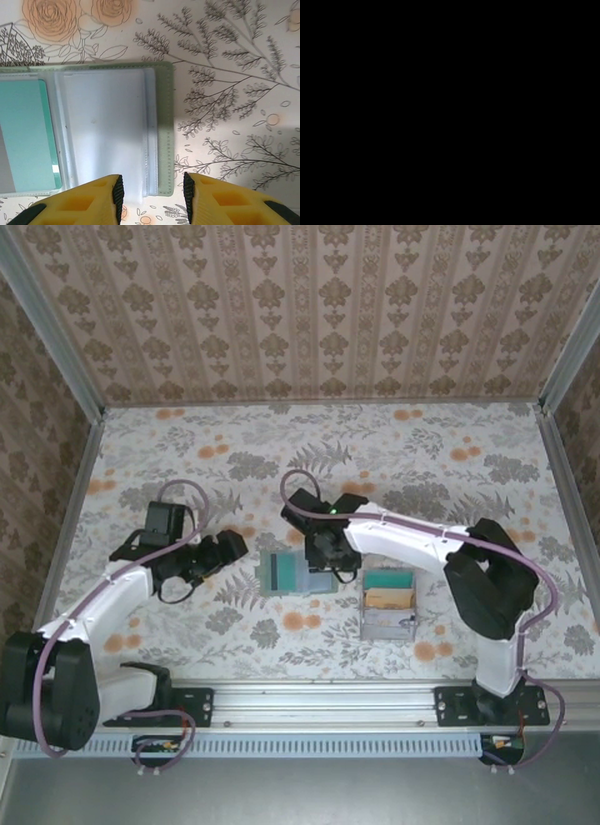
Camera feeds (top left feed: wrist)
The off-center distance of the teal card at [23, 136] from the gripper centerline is 96mm left.
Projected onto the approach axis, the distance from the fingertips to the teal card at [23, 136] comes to 46mm.
